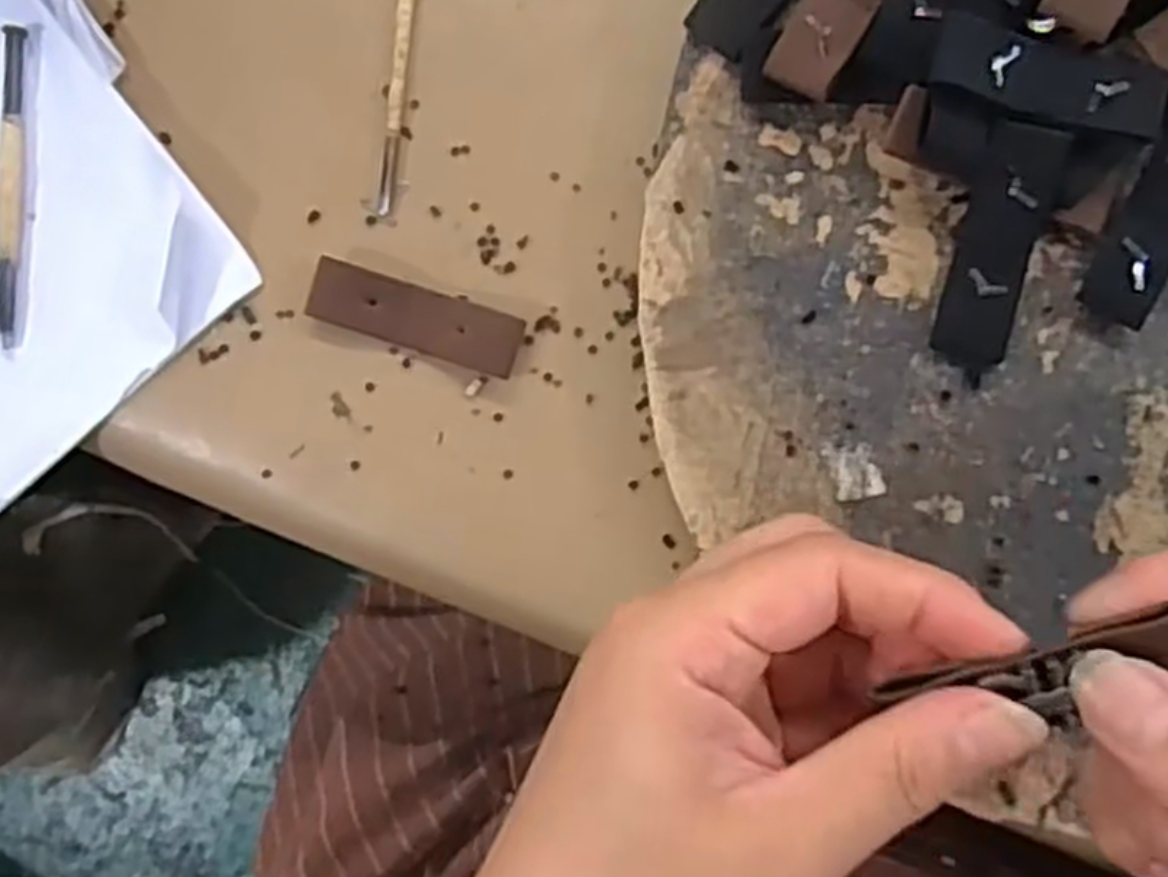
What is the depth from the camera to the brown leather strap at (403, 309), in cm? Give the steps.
Edges: (311, 282), (520, 350)
Actual size parallel to the image plane: about 6.4 cm
Size in the image = sqrt((520 - 311)^2 + (350 - 282)^2) = 220 px
Focal length: about 1120 px
Distance = focal length * actual size / size in the image = 1120 * 6.4 / 220 = 32.6 cm
